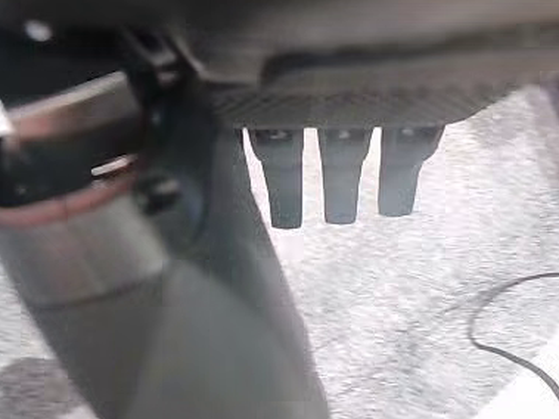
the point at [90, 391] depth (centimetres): 6.5
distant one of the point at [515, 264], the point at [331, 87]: point at [515, 264]
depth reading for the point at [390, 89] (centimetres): 6.4
